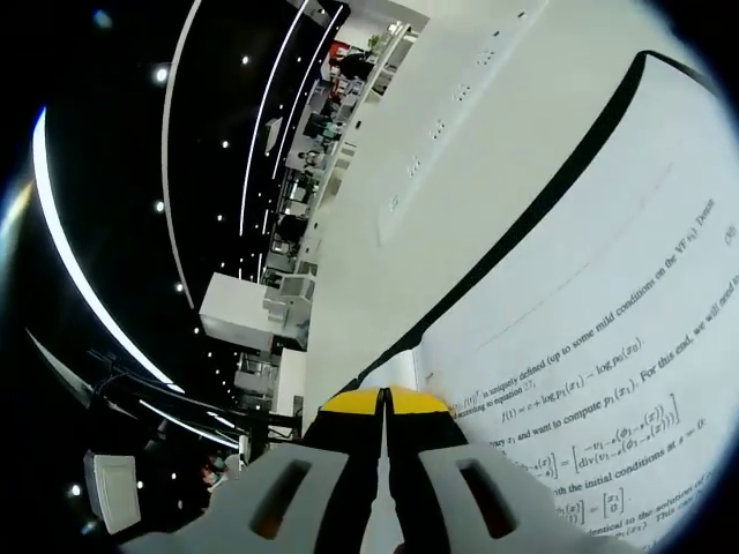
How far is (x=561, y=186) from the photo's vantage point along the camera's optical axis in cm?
6.7

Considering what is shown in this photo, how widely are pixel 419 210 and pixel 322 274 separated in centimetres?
48.6

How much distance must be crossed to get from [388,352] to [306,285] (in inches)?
121.51

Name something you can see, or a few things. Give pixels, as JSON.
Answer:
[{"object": "printed page", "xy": [599, 347]}]

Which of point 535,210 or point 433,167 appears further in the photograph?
point 433,167

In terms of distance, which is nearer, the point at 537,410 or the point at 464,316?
the point at 537,410

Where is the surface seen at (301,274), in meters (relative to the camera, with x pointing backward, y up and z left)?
(-3.171, 0.110, 1.046)

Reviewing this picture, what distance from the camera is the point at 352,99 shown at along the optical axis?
122.98 inches

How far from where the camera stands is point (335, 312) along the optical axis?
37.9 centimetres

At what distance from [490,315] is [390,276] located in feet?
0.421

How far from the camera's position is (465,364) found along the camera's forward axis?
87 millimetres

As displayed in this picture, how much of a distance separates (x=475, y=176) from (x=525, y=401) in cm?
11.9

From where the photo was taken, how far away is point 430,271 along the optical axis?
0.490 feet

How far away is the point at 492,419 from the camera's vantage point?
0.066 meters

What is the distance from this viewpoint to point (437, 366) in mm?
104

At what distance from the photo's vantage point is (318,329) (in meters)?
0.502

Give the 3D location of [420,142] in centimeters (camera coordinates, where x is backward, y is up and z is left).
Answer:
(-21.4, 14.1, -4.2)

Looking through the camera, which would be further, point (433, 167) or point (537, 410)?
point (433, 167)
